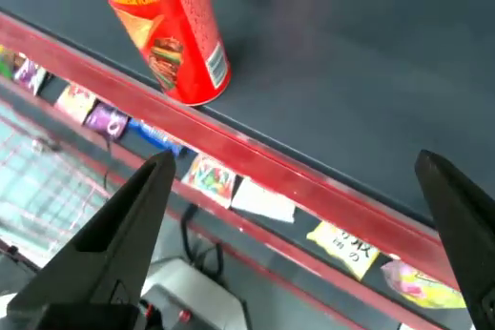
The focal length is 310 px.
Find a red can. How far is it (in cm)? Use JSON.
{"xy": [172, 28], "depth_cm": 20.2}
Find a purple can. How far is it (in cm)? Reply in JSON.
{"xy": [106, 120], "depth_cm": 76.7}
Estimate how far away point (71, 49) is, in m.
0.33
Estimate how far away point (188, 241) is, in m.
1.07
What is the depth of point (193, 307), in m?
0.90
